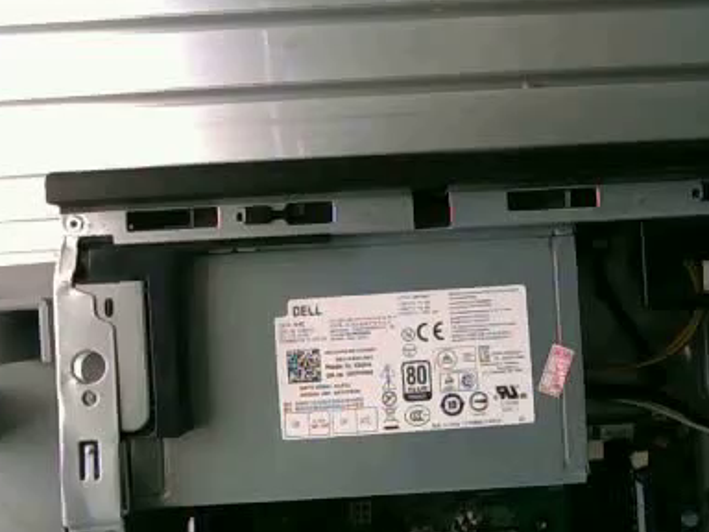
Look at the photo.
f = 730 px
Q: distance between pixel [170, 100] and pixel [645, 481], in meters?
0.302
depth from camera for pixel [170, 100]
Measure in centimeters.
38.8
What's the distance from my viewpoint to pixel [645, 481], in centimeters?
33.1
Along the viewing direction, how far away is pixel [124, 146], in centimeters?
38.8
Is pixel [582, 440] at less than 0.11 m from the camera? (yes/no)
no
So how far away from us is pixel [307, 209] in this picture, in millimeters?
215
